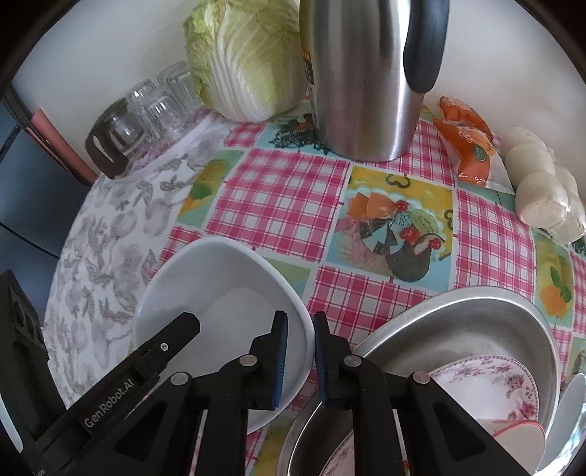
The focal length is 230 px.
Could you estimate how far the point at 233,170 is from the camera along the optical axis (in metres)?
0.242

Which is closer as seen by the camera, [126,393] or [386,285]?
[126,393]

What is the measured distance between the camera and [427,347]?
120 millimetres

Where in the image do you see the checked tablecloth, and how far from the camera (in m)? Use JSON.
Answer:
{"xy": [286, 198], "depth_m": 0.215}

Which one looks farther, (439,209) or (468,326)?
(439,209)

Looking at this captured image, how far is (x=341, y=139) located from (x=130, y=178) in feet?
1.073

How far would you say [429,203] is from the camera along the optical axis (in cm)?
19.3

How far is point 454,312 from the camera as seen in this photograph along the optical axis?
4.29 inches

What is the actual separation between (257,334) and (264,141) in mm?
226

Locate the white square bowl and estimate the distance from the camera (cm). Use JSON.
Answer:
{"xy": [220, 293], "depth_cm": 16.8}

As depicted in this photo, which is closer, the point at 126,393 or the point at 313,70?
the point at 126,393

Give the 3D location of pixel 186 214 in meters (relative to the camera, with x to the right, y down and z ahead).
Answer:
(-0.126, -0.050, 0.231)

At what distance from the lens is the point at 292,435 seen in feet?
0.308

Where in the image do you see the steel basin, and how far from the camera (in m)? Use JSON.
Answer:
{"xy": [458, 311], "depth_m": 0.109}

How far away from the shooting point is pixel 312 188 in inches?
8.50

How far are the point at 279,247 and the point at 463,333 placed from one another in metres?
0.166

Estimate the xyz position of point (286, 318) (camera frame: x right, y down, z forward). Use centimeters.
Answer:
(-0.5, 3.1, 11.2)

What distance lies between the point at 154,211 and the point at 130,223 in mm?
47

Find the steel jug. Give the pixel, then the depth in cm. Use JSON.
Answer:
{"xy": [366, 73], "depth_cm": 13.2}

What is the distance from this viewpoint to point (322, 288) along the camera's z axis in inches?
7.15

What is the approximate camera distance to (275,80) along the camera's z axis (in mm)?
192
